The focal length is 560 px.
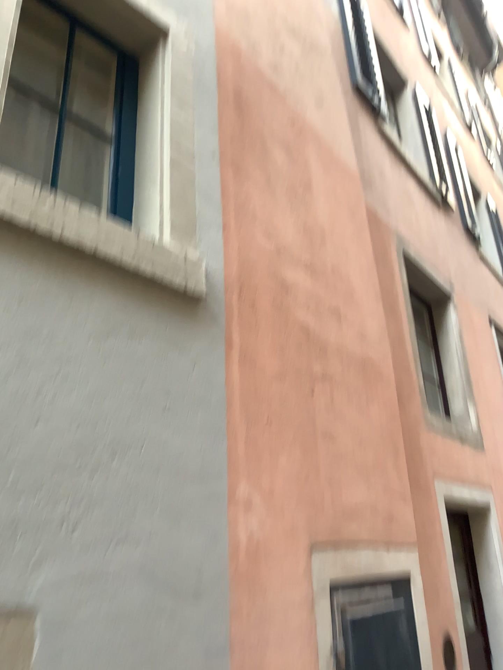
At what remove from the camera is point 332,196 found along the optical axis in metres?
3.11

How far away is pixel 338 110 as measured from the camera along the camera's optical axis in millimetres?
3852

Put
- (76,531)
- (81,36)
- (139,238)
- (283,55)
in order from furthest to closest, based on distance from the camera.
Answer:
(283,55) > (81,36) > (139,238) > (76,531)

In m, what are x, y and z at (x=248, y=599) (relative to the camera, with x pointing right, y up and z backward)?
(-0.01, -0.79, -1.68)

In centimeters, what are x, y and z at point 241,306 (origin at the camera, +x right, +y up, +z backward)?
(-4, 10, -205)

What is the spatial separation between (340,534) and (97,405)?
3.87ft

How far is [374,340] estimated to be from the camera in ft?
9.75

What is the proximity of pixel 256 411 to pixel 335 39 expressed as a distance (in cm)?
346

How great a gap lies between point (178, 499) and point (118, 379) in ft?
1.25

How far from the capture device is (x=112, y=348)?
1.56m

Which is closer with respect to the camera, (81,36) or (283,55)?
(81,36)

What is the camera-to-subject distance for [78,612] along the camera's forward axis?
4.21 ft

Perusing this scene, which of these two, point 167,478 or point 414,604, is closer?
point 167,478

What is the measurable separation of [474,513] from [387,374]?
81.0 inches

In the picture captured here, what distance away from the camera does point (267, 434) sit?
196cm

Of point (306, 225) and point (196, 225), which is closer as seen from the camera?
point (196, 225)

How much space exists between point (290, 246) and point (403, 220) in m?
2.36

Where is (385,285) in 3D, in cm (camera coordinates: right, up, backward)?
(86, 31, -363)

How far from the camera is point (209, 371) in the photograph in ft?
6.00

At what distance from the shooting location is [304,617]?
6.04 feet

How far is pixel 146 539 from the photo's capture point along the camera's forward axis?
1473 millimetres

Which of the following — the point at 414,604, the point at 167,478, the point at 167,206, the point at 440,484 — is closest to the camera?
the point at 167,478

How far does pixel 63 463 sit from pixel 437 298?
399cm
